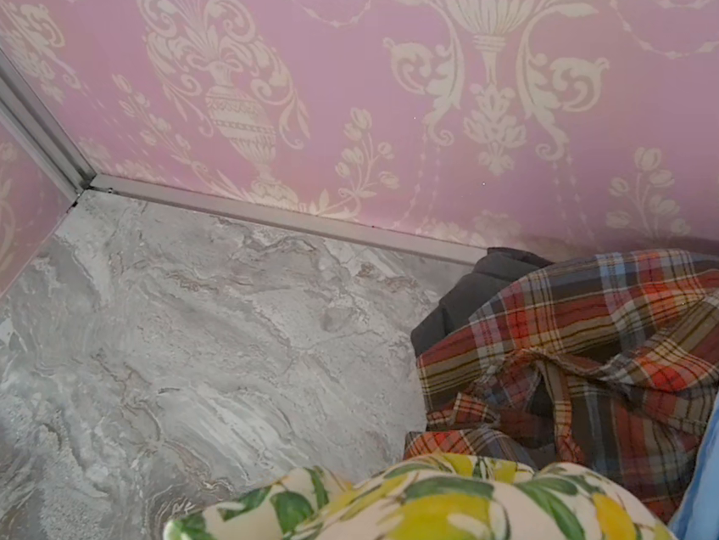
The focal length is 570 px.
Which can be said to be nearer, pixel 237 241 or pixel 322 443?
pixel 322 443

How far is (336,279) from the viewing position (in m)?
0.633

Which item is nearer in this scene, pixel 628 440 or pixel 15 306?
pixel 628 440

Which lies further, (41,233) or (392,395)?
(41,233)

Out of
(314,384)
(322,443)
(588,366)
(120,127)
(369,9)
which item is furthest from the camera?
(120,127)

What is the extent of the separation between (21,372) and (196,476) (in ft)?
0.841

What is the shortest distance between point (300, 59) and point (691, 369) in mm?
404

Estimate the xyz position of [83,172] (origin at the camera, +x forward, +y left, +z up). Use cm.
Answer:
(85.9, 37.7, 12.3)

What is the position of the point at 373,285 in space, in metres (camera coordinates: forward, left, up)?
(0.617, -0.020, -0.018)

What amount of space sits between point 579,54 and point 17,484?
62.0 cm

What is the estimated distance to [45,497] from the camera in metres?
0.564

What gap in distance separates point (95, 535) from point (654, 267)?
1.735ft

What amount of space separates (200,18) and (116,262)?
30.4 centimetres

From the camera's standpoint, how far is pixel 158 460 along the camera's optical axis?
558 mm

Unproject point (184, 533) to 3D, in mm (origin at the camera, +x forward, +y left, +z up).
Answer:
(119, 35, -51)

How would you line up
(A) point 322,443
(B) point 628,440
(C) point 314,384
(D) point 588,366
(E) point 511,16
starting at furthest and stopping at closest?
(C) point 314,384 > (A) point 322,443 > (E) point 511,16 > (D) point 588,366 > (B) point 628,440

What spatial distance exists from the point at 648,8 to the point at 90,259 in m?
0.651

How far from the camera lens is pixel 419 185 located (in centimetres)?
59.7

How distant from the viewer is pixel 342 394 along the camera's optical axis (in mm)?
550

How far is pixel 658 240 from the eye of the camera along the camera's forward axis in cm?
51.0

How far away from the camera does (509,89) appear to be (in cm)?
46.3

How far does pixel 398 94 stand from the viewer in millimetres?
519

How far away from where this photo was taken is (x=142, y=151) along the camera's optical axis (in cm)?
77.7
